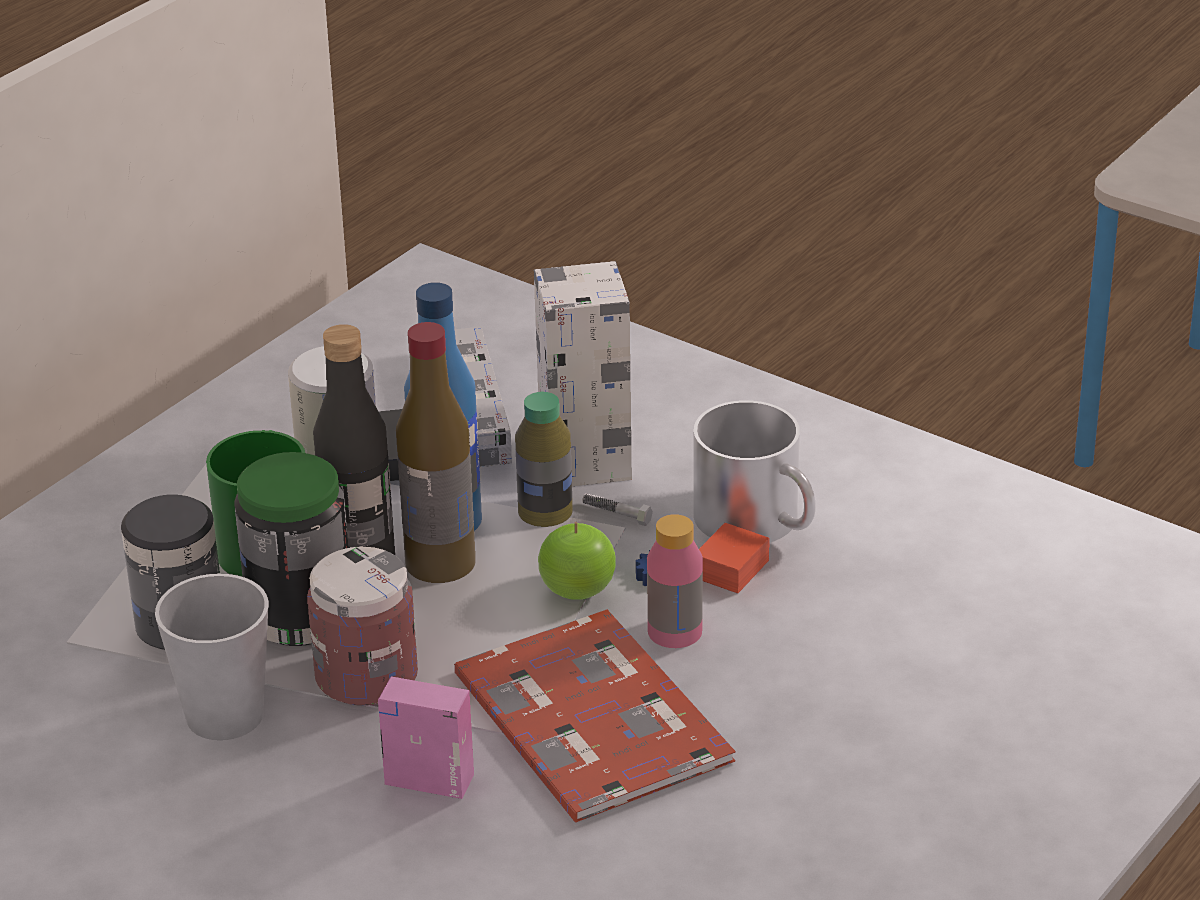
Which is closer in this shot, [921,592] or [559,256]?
[921,592]

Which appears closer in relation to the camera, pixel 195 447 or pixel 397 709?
pixel 397 709

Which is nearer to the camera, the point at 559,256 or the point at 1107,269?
the point at 1107,269

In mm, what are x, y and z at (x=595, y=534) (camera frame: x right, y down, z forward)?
(-4, 70, 2310)

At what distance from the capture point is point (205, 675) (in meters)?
2.145

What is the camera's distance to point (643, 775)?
2132 mm

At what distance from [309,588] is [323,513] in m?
0.067

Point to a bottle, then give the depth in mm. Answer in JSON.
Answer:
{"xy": [355, 442], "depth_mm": 2272}

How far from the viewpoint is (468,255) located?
179.64 inches

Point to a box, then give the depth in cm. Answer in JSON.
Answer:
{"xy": [426, 737], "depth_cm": 210.5}

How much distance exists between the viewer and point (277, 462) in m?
2.257

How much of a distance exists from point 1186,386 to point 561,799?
231.0cm

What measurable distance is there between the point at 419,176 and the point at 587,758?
2.743 m

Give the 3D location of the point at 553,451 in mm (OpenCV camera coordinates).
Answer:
(-40, 1, 2373)

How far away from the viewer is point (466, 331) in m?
2.614

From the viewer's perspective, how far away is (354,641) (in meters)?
2.178

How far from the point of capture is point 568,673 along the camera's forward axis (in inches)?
87.98

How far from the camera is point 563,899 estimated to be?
80.31 inches

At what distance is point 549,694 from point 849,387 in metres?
2.071
